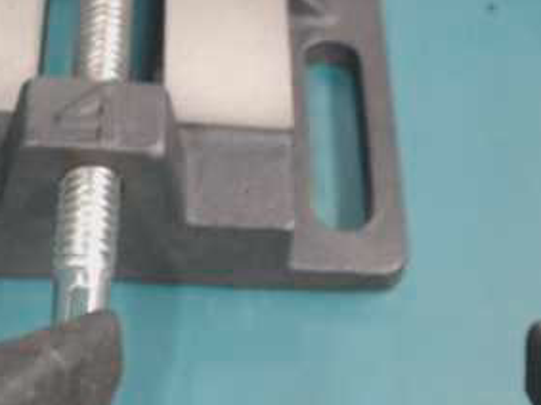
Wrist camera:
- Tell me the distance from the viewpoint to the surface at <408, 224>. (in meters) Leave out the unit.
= 0.351
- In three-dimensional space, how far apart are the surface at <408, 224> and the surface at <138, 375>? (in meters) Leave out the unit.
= 0.092
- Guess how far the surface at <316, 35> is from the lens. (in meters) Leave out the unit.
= 0.378
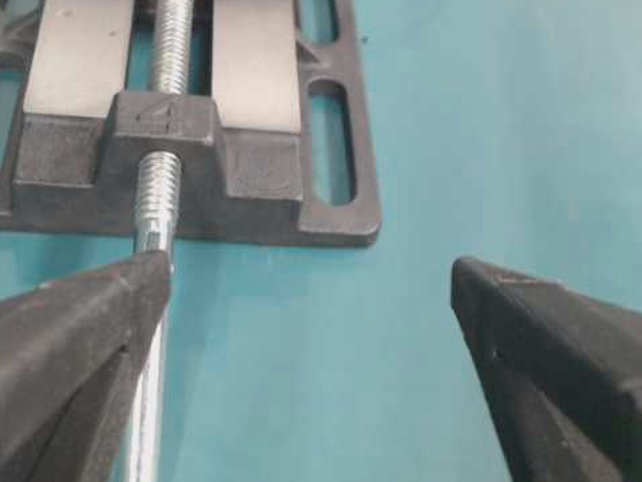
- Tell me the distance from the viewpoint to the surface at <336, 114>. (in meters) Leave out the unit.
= 0.378
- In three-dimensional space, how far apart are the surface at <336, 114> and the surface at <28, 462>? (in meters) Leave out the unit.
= 0.272
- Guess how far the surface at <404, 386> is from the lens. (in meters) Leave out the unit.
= 0.304
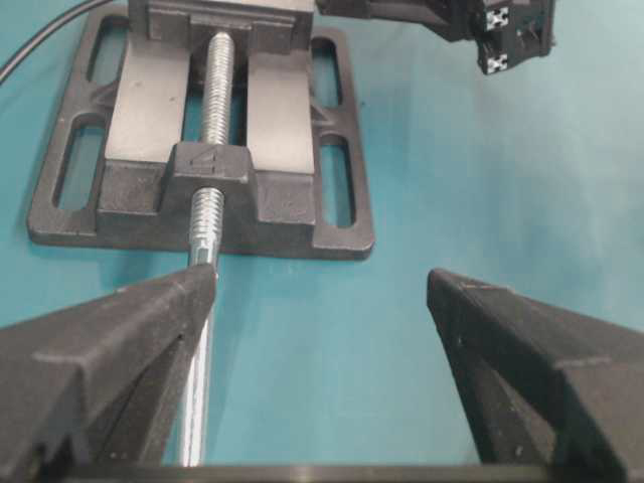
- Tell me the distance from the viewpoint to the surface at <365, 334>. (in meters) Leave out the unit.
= 0.309
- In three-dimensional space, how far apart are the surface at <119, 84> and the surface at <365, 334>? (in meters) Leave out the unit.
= 0.188
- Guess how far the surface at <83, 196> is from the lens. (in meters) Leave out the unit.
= 0.331
